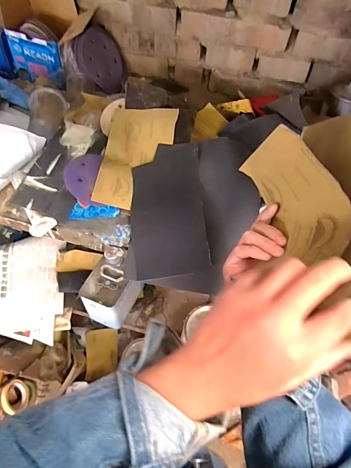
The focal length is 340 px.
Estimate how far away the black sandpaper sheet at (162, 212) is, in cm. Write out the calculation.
Opposite edges: (159, 145), (174, 276)
Real size ~ 24.2 cm
Size in pixels = sqrt((174 - 159)**2 + (276 - 145)**2) = 132 px
Distance = focal length * real size / size in pixels = 340 * 24.2 / 132 = 62.3 cm
